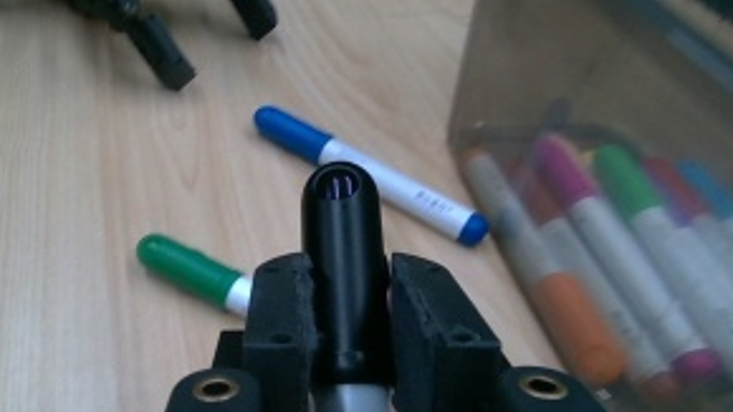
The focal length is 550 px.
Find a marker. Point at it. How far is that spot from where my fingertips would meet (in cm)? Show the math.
Where the fingertips would meet: at (345, 292), depth: about 11.2 cm
Marker: at (296, 137), depth: about 28.6 cm
Forward = object depth - fingertip depth = 28.6 - 11.2 = 17.4 cm
Right of the fingertips: about -1.2 cm
Down from the fingertips: about -7.0 cm
Total distance = sqrt(forward^2 + right^2 + down^2) = sqrt(17.4^2 + (-1.2)^2 + (-7.0)^2) = 18.8 cm
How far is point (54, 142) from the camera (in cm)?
28.4
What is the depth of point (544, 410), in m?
0.065
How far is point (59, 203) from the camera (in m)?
0.257
